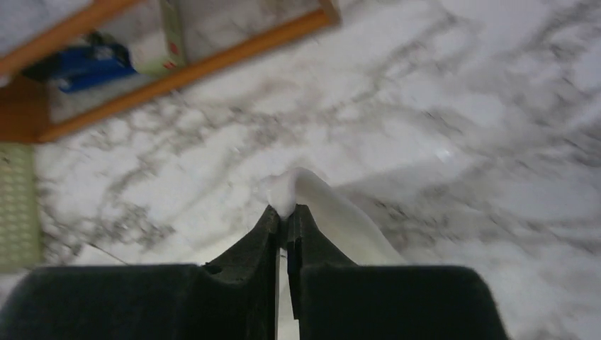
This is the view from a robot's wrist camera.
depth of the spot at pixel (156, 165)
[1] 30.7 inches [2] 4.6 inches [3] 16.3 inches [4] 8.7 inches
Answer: [3]
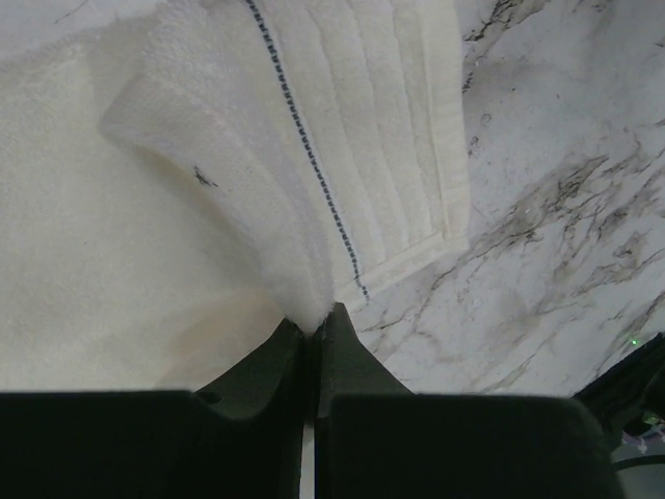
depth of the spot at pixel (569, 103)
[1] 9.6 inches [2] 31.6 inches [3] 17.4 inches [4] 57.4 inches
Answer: [1]
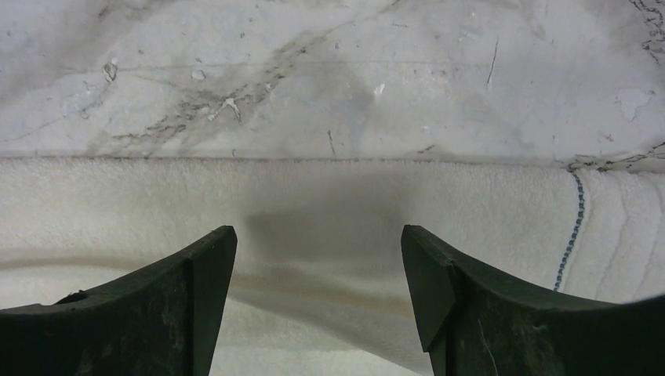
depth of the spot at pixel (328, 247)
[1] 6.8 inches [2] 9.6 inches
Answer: [1]
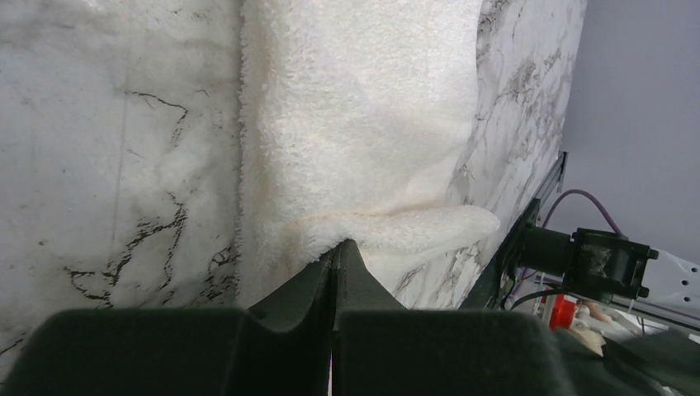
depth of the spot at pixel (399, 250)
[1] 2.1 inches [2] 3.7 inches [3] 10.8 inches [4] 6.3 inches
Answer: [4]
